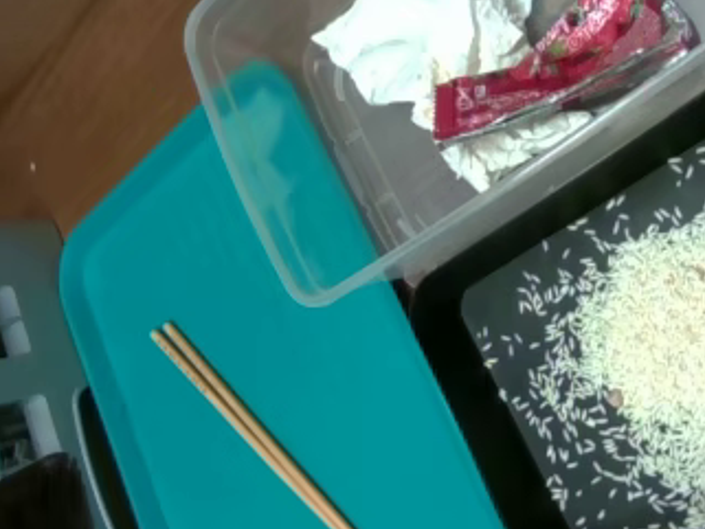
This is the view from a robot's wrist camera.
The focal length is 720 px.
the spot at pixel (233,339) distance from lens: 53 centimetres
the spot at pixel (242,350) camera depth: 53 centimetres
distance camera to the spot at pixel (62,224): 66 centimetres
